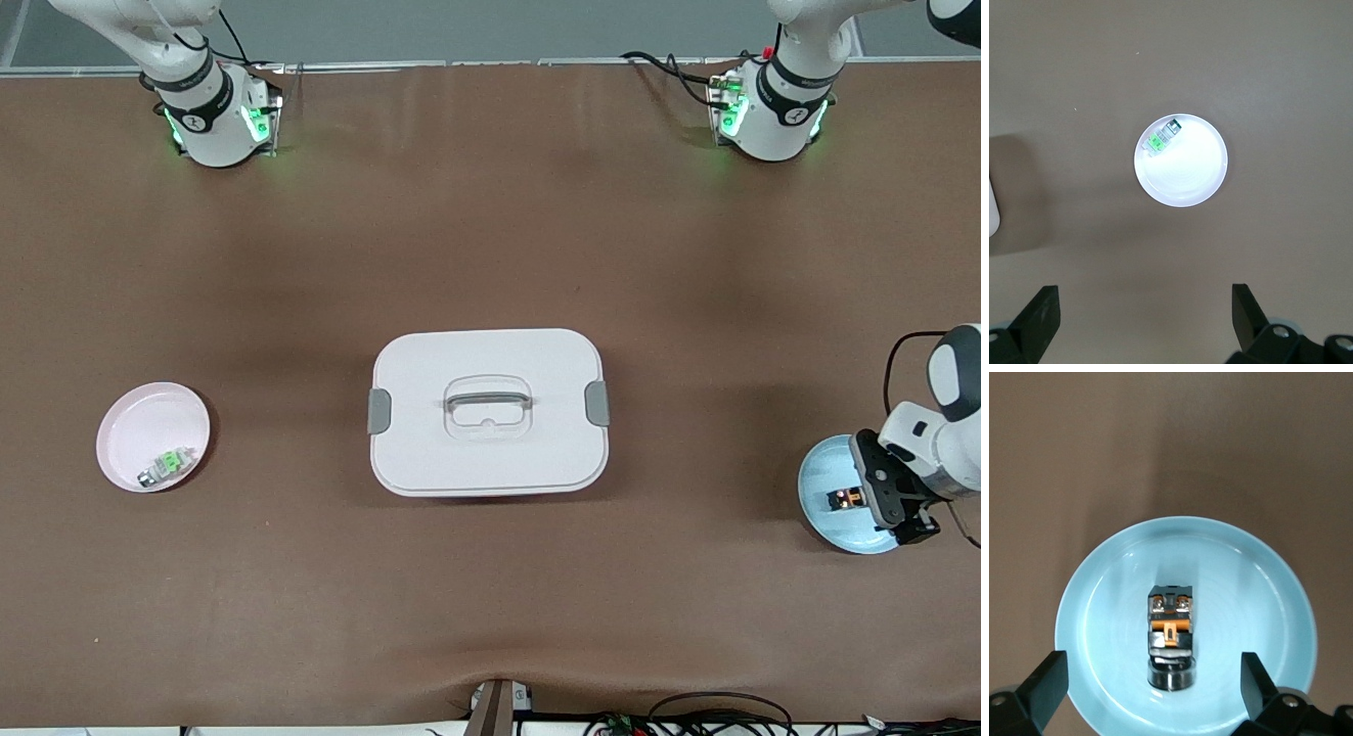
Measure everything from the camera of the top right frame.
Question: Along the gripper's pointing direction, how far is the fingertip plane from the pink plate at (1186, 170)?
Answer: The pink plate at (1186, 170): 0.44 metres.

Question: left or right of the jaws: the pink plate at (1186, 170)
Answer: Looks like right.

